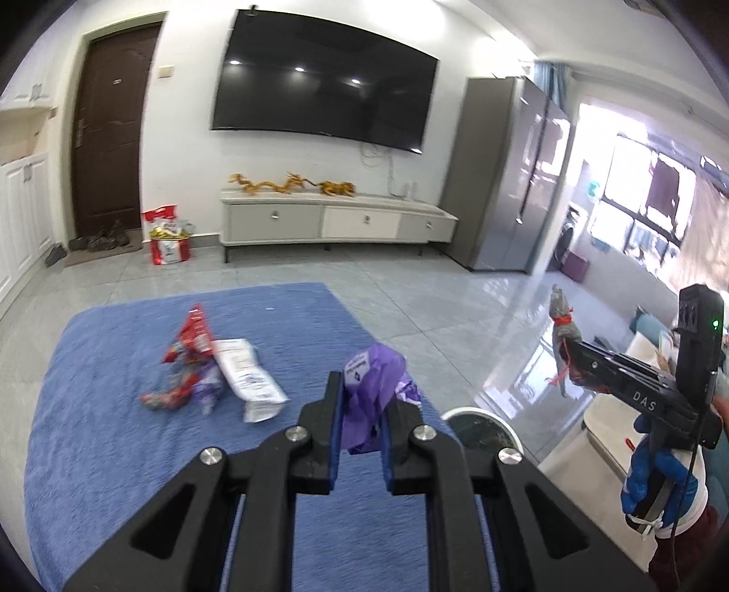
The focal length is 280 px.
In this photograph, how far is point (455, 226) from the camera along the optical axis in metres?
2.268

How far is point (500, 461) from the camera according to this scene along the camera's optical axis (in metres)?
0.065

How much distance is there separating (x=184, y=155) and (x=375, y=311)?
1.544 meters

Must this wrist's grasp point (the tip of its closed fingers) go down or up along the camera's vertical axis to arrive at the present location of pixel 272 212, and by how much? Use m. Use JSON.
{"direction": "up", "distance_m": 0.599}

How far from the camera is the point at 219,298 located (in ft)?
1.591

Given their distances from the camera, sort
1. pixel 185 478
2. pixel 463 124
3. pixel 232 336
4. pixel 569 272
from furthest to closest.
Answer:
pixel 569 272 → pixel 463 124 → pixel 232 336 → pixel 185 478

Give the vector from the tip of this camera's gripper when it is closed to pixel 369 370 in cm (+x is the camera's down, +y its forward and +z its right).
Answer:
(-0.9, -2.0, 0.4)

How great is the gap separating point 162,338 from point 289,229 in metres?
1.417

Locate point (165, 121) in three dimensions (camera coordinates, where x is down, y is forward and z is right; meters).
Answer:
(-1.152, 1.126, -1.217)

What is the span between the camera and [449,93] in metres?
1.786

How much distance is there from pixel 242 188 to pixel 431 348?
1.474 metres

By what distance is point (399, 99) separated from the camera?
1628 millimetres

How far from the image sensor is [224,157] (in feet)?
4.761

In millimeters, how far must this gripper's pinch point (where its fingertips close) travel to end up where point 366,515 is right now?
203

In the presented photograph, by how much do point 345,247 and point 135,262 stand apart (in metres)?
1.577

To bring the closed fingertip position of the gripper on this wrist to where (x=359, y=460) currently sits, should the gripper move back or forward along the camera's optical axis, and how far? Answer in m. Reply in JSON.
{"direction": "forward", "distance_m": 0.155}

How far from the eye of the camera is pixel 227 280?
1.429 metres

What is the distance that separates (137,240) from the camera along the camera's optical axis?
1.625 metres

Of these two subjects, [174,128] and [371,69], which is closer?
[174,128]

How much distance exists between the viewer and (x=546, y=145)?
5.727 ft

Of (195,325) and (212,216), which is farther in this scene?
(212,216)

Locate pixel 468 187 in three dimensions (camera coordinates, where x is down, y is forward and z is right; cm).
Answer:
(-99.1, 206.0, 89.7)

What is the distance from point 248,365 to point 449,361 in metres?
1.034

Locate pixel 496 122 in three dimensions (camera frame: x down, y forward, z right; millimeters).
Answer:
(-1441, 1648, 1064)

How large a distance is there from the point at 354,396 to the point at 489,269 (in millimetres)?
2471

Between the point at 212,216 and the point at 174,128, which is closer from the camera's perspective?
the point at 174,128

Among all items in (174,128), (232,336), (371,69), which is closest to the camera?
(232,336)
